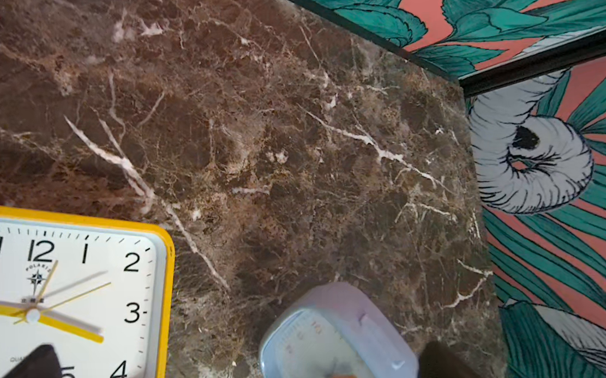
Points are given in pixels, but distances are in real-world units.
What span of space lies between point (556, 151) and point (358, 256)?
18.25 inches

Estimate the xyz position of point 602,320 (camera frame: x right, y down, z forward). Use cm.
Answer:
(42.9, 17.6, 65.0)

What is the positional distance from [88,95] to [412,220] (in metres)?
0.42

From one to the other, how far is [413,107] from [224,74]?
0.34 metres

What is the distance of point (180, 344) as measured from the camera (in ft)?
0.85

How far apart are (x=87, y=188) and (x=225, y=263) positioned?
0.12 m

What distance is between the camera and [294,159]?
37.1cm

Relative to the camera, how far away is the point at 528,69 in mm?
700

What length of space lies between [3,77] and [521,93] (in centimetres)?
78.4

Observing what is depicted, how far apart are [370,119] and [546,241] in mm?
409

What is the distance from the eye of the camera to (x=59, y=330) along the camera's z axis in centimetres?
18.0

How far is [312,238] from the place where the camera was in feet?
1.23

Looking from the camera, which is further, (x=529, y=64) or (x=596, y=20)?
(x=529, y=64)

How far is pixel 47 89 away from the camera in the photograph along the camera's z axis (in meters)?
0.21

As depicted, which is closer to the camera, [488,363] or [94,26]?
[94,26]

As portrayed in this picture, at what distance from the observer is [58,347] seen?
17.9cm

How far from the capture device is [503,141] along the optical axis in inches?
29.22

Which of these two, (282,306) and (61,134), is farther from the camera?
(282,306)

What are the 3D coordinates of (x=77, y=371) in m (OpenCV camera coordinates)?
(-0.120, 0.091, 0.185)

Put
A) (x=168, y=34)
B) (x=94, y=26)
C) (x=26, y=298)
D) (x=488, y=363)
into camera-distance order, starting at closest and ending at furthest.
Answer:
1. (x=26, y=298)
2. (x=94, y=26)
3. (x=168, y=34)
4. (x=488, y=363)

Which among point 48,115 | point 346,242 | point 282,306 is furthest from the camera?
point 346,242

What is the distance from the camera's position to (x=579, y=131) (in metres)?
0.68

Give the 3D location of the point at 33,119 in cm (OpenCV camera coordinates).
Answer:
(-16.9, -4.0, 20.2)
